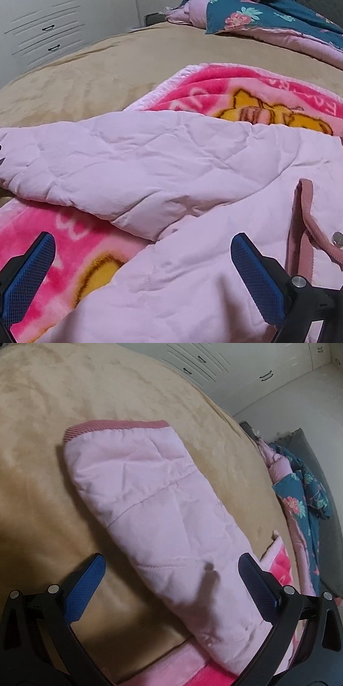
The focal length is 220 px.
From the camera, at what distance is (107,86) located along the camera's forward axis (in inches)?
19.41

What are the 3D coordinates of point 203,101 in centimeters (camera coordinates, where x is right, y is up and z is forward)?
(5.8, 12.0, 36.2)

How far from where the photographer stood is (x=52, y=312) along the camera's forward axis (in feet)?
0.46

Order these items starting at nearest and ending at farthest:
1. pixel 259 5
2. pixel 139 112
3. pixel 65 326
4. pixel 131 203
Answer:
pixel 65 326 < pixel 131 203 < pixel 139 112 < pixel 259 5

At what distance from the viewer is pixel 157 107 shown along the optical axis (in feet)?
1.14

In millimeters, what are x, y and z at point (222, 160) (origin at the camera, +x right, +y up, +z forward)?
(55, 12, 230)

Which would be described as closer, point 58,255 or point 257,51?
point 58,255

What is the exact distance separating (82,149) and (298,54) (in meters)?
0.98

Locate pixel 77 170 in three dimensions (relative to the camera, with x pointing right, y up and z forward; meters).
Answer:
(-0.098, 0.001, 0.214)

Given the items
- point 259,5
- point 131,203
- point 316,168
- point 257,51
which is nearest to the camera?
point 131,203

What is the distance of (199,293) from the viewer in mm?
139

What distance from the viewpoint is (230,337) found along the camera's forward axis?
116 millimetres

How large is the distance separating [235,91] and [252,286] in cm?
38.4

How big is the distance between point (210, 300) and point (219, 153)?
15.4cm

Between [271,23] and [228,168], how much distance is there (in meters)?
0.98

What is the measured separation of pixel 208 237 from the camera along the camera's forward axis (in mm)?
169

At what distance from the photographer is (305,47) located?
2.371 feet

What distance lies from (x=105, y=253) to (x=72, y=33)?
213.8 centimetres

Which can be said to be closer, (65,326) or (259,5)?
(65,326)

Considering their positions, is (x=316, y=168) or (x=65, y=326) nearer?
(x=65, y=326)

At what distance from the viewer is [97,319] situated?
0.12 m

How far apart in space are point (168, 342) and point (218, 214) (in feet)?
0.36

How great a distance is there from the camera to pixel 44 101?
0.48m
